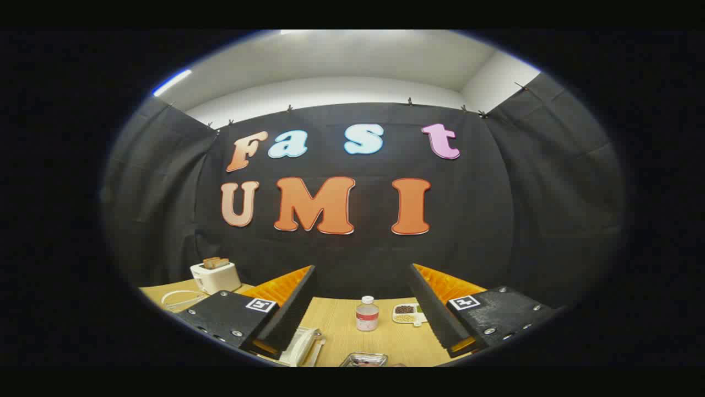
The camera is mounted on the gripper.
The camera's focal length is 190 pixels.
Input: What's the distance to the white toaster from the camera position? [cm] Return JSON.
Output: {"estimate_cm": 52.6}
